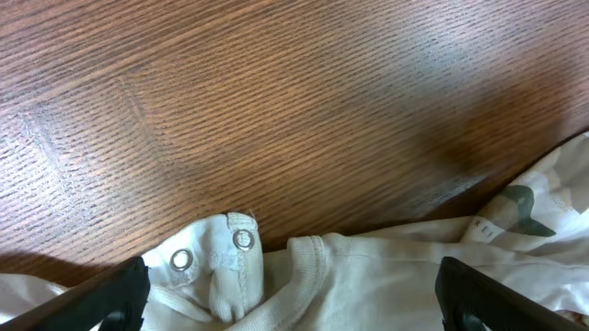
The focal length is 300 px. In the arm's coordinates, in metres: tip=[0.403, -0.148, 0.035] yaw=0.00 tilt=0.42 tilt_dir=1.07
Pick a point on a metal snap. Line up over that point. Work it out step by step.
Metal snap: pixel (244, 240)
Spot straight below the gripper: (272, 229)
Gap right in the image ≈ -0.014 m
Gap up in the image ≈ -0.002 m
Image right, in the arm's axes = (cos(yaw), sin(yaw)) = (cos(0.00), sin(0.00)) = (1.000, 0.000)
Image up, in the arm's axes = (-sin(yaw), cos(yaw)) = (0.000, 1.000)
Move = gap right × image right + gap up × image up = -0.014 × (1.000, 0.000) + (-0.002) × (0.000, 1.000) = (-0.014, -0.002) m
Target = tip + move = (0.403, -0.148) + (-0.014, -0.002) = (0.389, -0.150) m
Distance to move = √((-0.014)² + (-0.002)²) = 0.014 m
Already lined up (within 0.02 m)? 0.014 < 0.02, so yes
